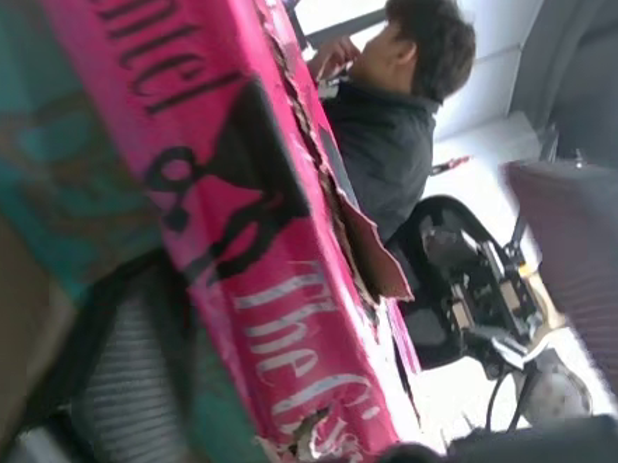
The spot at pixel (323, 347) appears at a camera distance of 0.10 m.
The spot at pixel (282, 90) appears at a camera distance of 0.10 m.
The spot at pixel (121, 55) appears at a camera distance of 0.08 m.
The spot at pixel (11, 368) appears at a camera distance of 0.10 m.
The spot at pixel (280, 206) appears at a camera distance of 0.09 m.
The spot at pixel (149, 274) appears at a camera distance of 0.09 m.
